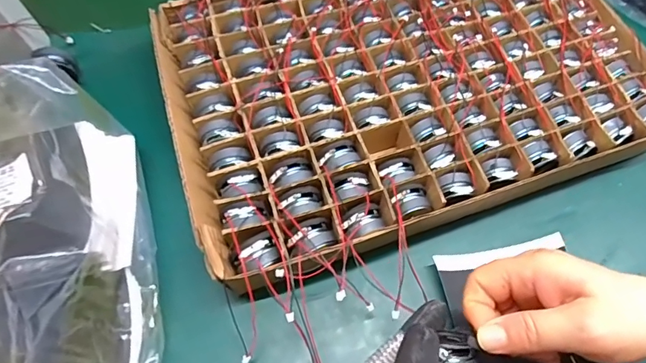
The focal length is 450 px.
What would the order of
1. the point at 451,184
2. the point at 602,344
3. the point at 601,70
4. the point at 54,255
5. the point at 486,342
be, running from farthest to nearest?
the point at 601,70
the point at 451,184
the point at 54,255
the point at 486,342
the point at 602,344

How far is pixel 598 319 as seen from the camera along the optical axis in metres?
0.211

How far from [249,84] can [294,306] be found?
0.196 meters

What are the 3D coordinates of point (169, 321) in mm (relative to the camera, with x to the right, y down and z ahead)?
(-113, 105, 360)

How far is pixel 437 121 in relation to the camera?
1.249ft

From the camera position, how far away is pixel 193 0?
45.6 centimetres

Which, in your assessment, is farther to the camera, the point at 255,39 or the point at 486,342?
the point at 255,39

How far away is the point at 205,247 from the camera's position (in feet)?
1.082

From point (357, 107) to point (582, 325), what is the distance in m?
0.242

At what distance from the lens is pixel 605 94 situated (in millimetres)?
376

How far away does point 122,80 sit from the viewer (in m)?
0.482

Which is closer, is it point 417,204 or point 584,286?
point 584,286

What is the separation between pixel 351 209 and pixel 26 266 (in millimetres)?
192

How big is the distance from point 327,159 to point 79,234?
172 mm

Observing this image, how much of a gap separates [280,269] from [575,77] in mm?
311

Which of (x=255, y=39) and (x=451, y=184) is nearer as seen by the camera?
(x=451, y=184)

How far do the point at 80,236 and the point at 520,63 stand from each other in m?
0.368

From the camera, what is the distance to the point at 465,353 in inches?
9.93

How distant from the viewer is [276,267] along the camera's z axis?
12.50 inches

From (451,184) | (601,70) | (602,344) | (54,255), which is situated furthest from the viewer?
(601,70)

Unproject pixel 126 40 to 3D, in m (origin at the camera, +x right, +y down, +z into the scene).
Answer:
(-0.199, -0.146, 0.504)

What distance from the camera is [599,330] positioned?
0.210m

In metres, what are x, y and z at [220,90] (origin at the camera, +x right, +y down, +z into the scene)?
(-0.085, -0.078, 0.405)
